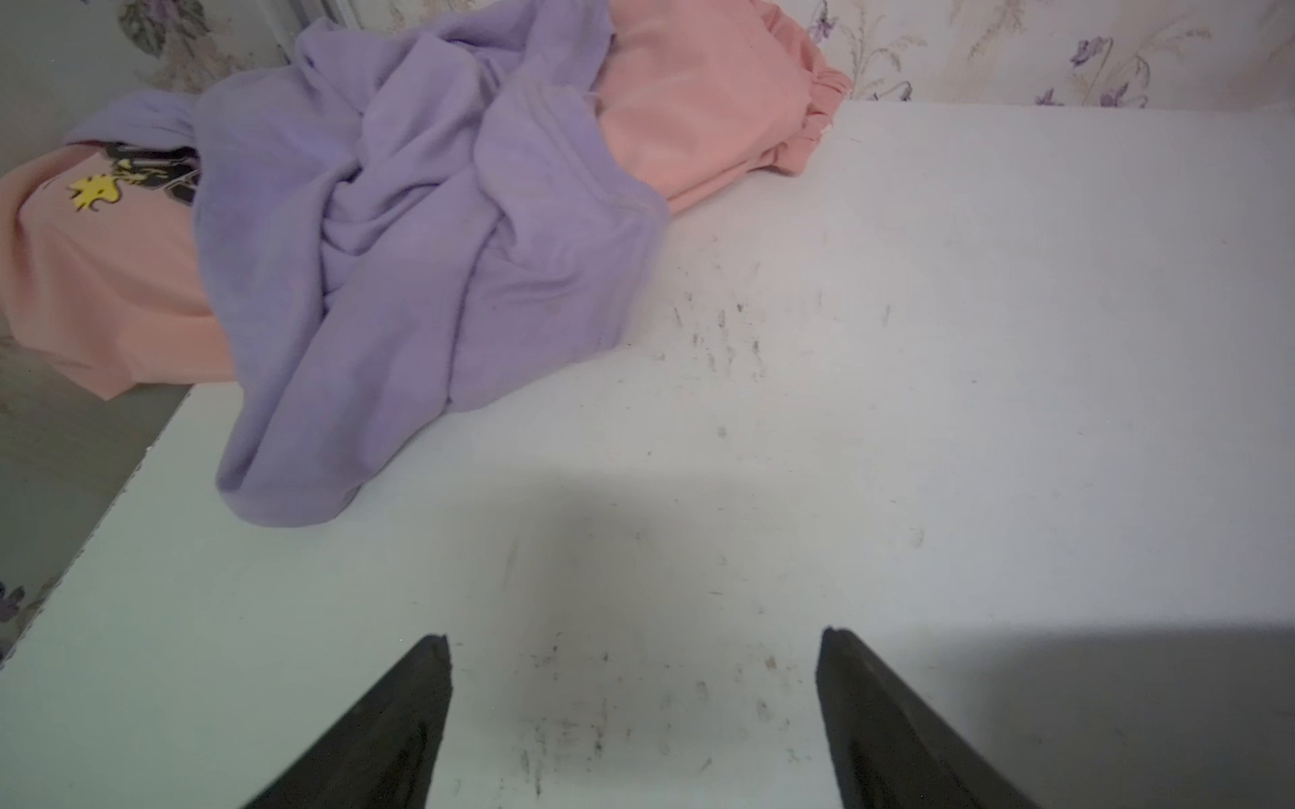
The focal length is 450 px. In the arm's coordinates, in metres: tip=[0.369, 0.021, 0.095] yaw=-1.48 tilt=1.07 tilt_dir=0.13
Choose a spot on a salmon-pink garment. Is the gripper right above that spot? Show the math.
Salmon-pink garment: pixel (722, 94)
Spot straight below the gripper: (649, 692)
Offset right in the picture ≈ 0.050 m
Offset up in the picture ≈ 0.270 m
Picture right, in the arm's axes = (cos(yaw), sin(yaw)) = (cos(-1.48), sin(-1.48)) = (0.091, -0.996)
Picture up, in the arm's axes = (-sin(yaw), cos(yaw)) = (0.996, 0.091)
Move = offset right · picture right + offset up · picture up = 0.050 · (0.091, -0.996) + 0.270 · (0.996, 0.091) = (0.273, -0.025) m
Goal = tip + move = (0.369, 0.021) + (0.273, -0.025) = (0.642, -0.004) m
Length of the move = √(0.273² + (-0.025)²) = 0.274 m
Lined up (within 0.02 m)? 0.274 ≥ 0.02, so no
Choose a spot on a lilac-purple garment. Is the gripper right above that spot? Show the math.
Lilac-purple garment: pixel (429, 231)
Spot straight below the gripper: (649, 692)
Offset right in the picture ≈ -0.091 m
Offset up in the picture ≈ 0.160 m
Picture right, in the arm's axes = (cos(yaw), sin(yaw)) = (cos(-1.48), sin(-1.48)) = (0.091, -0.996)
Picture up, in the arm's axes = (-sin(yaw), cos(yaw)) = (0.996, 0.091)
Move = offset right · picture right + offset up · picture up = -0.091 · (0.091, -0.996) + 0.160 · (0.996, 0.091) = (0.151, 0.105) m
Goal = tip + move = (0.369, 0.021) + (0.151, 0.105) = (0.520, 0.126) m
Length of the move = √(0.151² + 0.105²) = 0.184 m
Lined up (within 0.02 m)? 0.184 ≥ 0.02, so no
